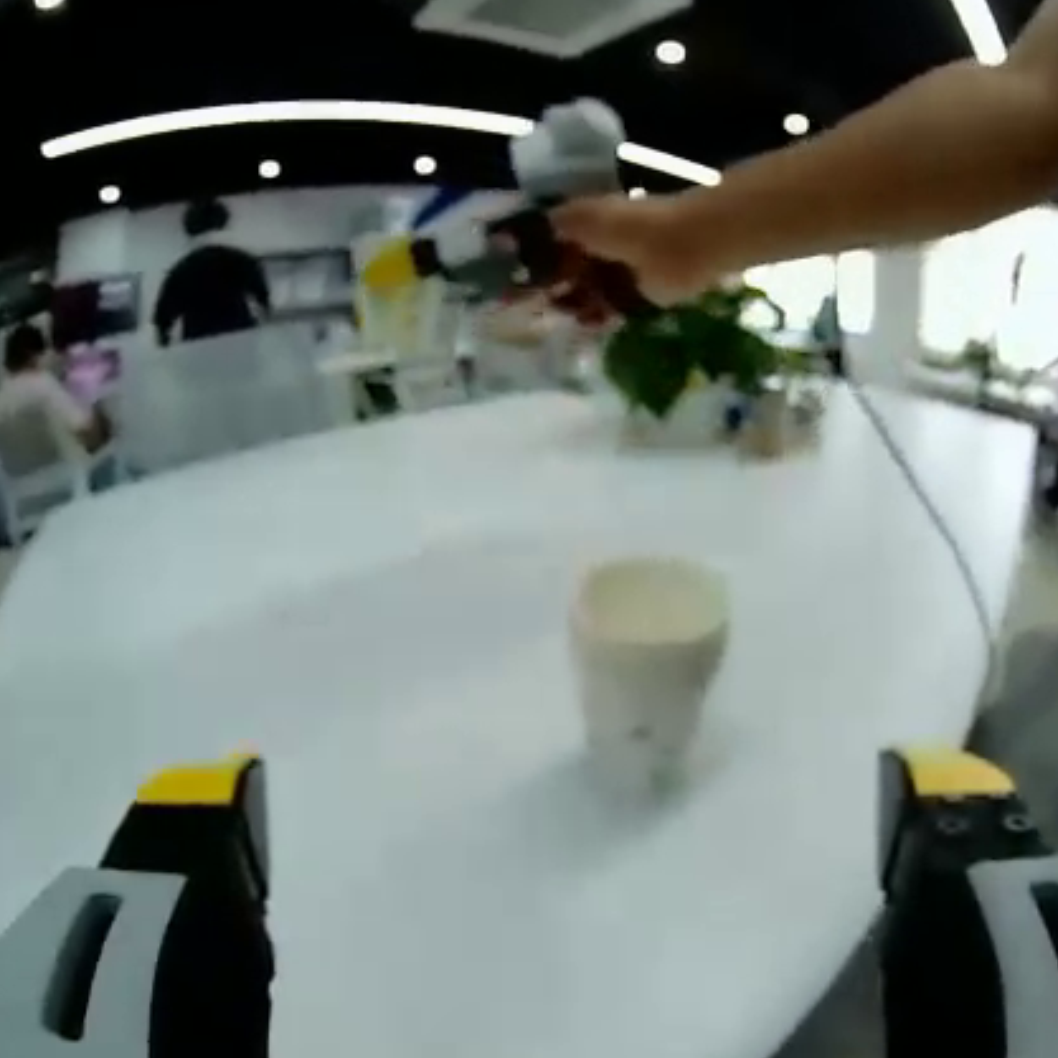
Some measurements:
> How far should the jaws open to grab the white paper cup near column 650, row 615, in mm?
It's about 58 mm across.
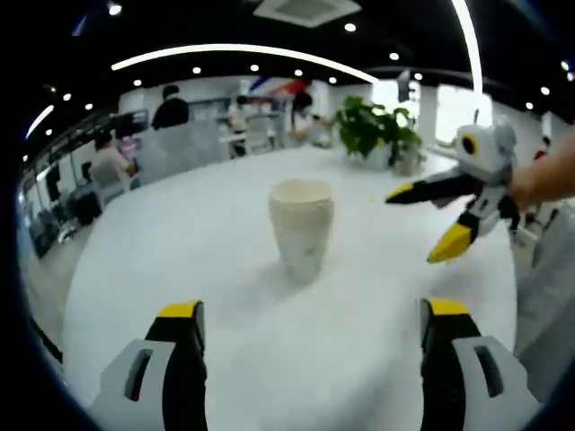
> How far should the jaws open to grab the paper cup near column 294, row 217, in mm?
It's about 58 mm across.
